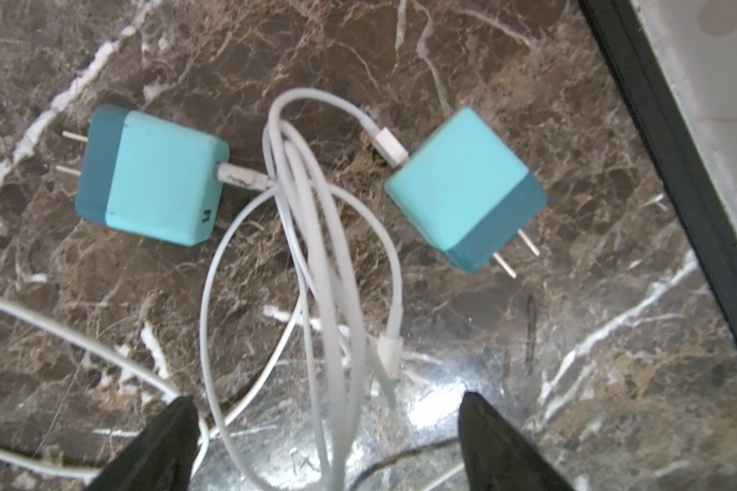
**Question:** Compute the left/right, up/down and forward/back components of the move to the loose teal plug at pixel 155,178, in the hand frame.
**Answer:** Left 6.4 cm, then up 4.6 cm, then forward 5.5 cm.

